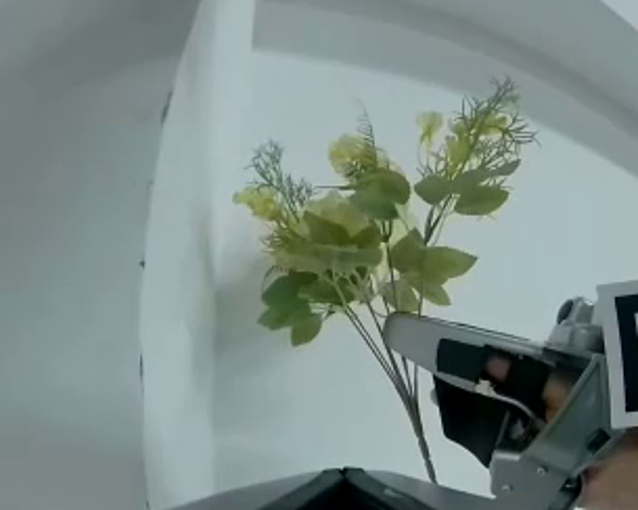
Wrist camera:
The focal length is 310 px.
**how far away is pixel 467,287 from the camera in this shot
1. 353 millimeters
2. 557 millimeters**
1

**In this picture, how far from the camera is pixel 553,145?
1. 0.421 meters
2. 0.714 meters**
1

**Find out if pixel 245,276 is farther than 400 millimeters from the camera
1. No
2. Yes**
1

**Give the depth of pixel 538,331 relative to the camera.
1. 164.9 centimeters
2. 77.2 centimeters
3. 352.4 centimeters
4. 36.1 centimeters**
4

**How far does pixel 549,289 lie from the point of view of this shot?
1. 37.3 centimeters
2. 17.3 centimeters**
1

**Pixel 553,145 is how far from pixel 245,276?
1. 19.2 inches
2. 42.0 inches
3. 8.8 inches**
1

